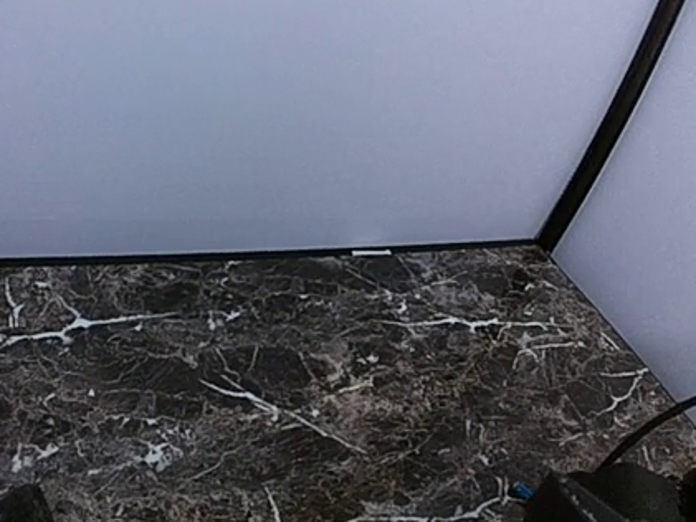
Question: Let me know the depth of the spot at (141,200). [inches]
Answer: 23.4 inches

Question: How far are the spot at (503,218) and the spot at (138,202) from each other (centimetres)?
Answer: 59.1 centimetres

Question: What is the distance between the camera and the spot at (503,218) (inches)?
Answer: 36.4 inches

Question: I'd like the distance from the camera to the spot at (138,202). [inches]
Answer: 23.4 inches

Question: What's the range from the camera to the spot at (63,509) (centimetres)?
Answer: 36.8 centimetres

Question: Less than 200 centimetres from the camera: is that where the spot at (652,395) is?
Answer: yes

